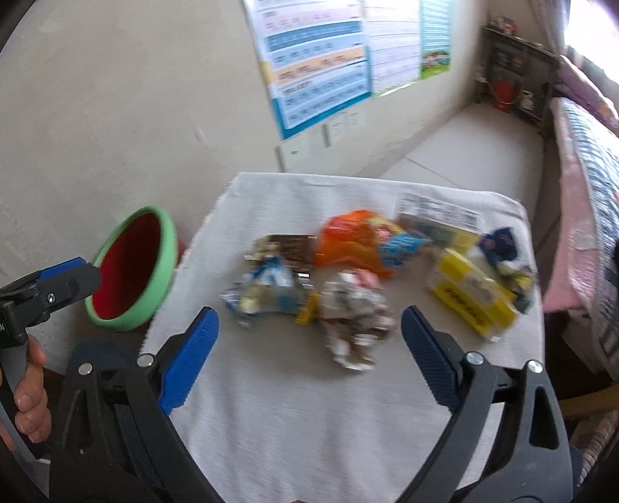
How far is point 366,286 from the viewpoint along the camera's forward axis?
0.745 ft

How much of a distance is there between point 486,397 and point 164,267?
0.378 metres

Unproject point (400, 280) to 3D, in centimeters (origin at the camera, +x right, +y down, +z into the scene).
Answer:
(11.1, 3.6, 28.1)

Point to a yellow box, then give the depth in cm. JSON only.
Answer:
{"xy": [469, 298], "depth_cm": 22.2}

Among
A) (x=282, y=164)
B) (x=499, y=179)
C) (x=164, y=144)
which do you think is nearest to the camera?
(x=164, y=144)

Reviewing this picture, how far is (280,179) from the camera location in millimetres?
418

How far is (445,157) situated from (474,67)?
106.2cm

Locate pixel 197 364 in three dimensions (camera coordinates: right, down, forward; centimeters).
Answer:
(-4.7, 4.8, 8.7)

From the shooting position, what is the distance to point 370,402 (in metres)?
0.212

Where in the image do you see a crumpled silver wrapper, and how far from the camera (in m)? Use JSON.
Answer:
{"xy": [351, 322], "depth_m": 0.238}

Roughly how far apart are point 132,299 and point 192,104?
1.465ft

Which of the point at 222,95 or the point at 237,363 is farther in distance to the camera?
the point at 222,95

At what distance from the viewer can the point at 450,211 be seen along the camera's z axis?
0.856 feet

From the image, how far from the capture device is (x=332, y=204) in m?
0.366

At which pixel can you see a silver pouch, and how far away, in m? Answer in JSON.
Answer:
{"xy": [437, 215], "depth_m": 0.261}

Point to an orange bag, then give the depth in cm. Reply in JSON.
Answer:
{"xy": [351, 239], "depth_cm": 28.7}

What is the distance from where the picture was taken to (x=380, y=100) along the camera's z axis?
2.446 ft

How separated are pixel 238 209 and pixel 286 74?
370 millimetres

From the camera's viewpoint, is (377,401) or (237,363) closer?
(377,401)

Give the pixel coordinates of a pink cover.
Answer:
(588,191)

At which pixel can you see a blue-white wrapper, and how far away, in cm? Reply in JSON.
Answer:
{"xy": [269, 291], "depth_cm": 26.8}

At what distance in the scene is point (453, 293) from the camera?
9.49 inches

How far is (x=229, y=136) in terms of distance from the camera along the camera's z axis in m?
0.491
